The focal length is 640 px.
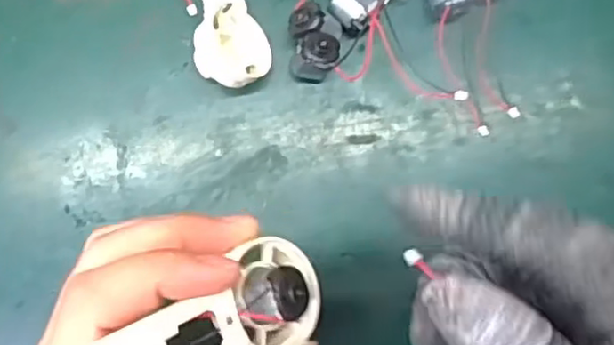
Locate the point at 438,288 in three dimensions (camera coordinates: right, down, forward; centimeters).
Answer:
(3.8, 3.6, 20.9)

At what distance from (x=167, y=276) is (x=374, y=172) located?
0.558 feet

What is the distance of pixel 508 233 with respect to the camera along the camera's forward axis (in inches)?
8.62

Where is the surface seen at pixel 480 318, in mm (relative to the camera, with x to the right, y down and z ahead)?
(50, 44, 206)

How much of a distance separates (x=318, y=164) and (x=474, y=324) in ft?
0.497

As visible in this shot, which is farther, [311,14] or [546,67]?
[546,67]

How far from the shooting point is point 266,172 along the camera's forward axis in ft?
1.114

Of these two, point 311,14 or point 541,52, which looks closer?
point 311,14

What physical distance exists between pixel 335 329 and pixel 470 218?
13.8 centimetres

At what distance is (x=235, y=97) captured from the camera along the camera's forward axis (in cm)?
34.0

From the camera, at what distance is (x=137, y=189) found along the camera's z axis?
1.098ft

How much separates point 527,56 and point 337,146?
0.339ft

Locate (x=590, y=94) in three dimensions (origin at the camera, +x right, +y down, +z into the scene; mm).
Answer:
(134, -38, 351)

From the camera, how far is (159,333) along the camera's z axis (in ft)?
0.630

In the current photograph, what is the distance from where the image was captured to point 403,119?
34.5cm

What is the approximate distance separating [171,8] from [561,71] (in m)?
0.201

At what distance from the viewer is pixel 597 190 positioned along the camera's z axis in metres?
0.349

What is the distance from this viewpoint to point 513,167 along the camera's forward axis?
34.9cm

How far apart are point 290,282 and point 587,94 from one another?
0.205 meters

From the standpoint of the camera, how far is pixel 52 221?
1.082 ft
